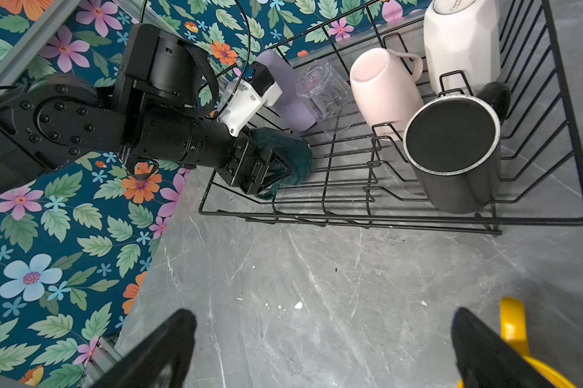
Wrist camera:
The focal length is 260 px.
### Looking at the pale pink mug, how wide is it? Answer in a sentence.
In reality, the pale pink mug is 0.098 meters wide.

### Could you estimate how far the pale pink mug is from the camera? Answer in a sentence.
The pale pink mug lies at roughly 0.316 meters from the camera.

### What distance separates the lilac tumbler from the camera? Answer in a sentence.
Relative to the camera, the lilac tumbler sits at a depth of 0.466 meters.

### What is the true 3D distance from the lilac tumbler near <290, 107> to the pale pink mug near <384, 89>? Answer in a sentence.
Going straight from the lilac tumbler near <290, 107> to the pale pink mug near <384, 89> covers 0.198 meters.

